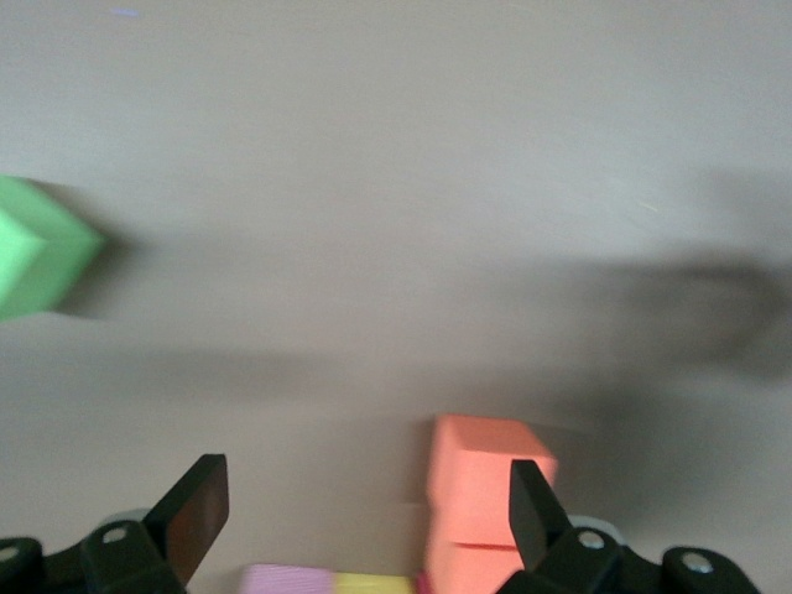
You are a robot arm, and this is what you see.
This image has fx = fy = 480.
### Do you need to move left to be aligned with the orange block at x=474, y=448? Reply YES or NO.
NO

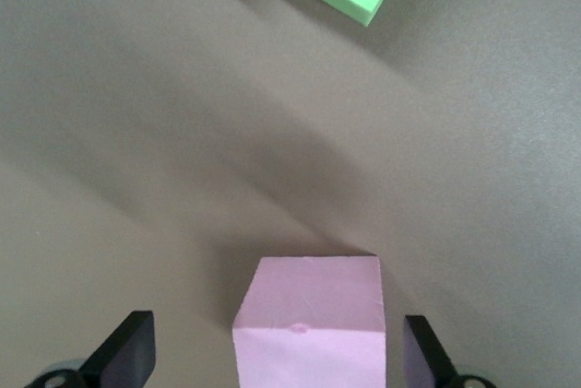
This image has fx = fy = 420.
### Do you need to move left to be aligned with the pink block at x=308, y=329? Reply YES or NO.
NO

